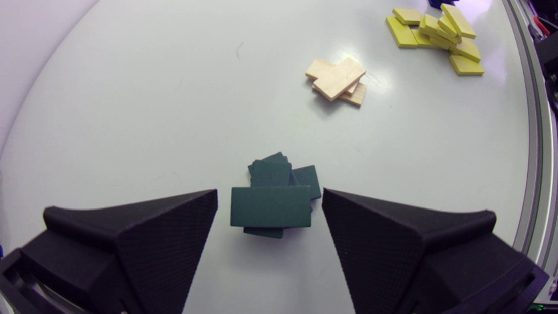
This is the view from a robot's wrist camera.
**I'm about to grab the green brick located at [265, 206]. How wide is it?
A) 41 millimetres
B) 22 millimetres**
B)

**Can u tell how long the green brick located at [265, 206] is
A) 69 millimetres
B) 43 millimetres**
B)

**What's the z-distance of the green brick located at [265, 206] from the camera?
A) 118 millimetres
B) 62 millimetres**
A)

